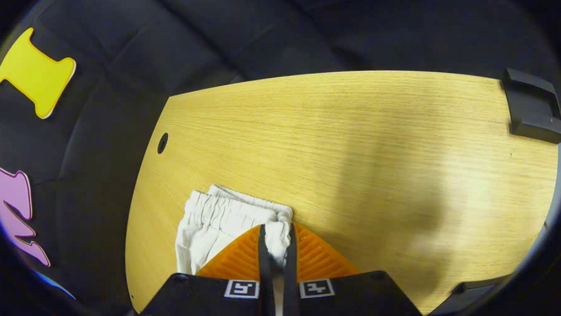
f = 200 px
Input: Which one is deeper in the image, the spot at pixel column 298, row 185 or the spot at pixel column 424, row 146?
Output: the spot at pixel column 298, row 185
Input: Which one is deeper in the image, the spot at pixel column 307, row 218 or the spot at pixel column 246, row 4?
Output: the spot at pixel column 246, row 4
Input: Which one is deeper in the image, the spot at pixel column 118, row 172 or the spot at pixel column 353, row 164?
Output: the spot at pixel column 118, row 172
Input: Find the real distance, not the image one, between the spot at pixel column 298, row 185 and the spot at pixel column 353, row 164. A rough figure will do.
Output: about 2 inches
